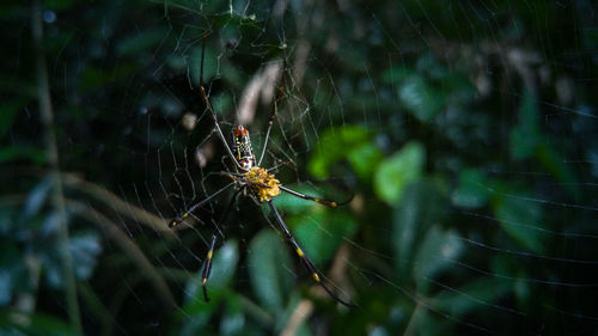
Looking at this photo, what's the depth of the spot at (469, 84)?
180 mm
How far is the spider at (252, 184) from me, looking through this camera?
194 mm
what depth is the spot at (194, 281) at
196 mm
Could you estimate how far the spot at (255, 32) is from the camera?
188 mm
